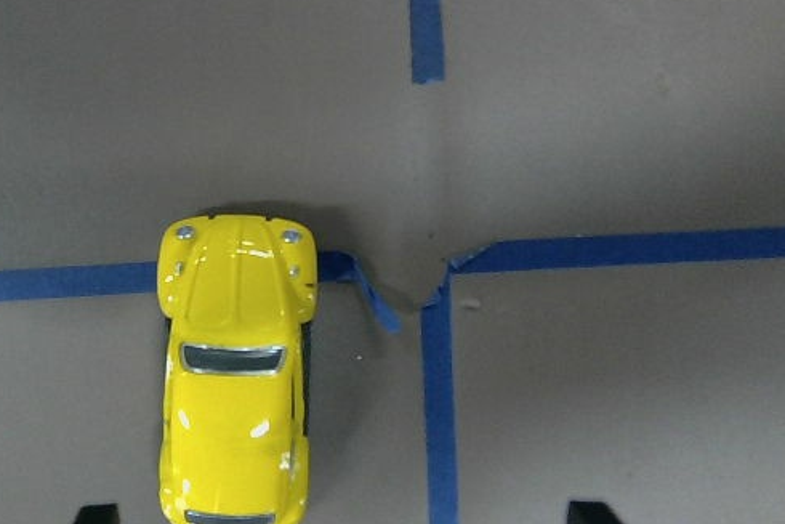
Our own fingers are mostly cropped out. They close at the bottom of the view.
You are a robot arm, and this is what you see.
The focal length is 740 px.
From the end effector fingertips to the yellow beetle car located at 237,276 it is 3.1 in.
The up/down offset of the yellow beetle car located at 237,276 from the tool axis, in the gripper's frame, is 1.7 in up.
